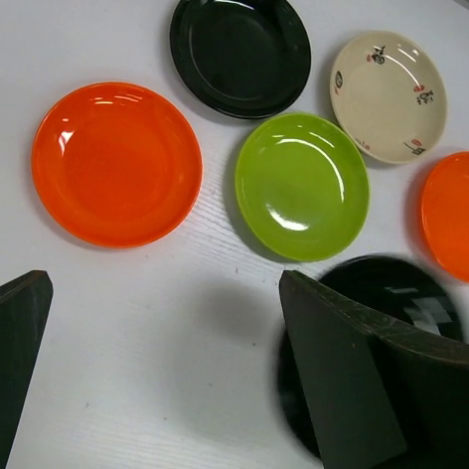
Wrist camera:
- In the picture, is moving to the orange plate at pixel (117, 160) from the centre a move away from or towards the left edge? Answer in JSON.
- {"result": "towards"}
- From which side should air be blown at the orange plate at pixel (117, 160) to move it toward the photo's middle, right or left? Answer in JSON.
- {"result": "left"}
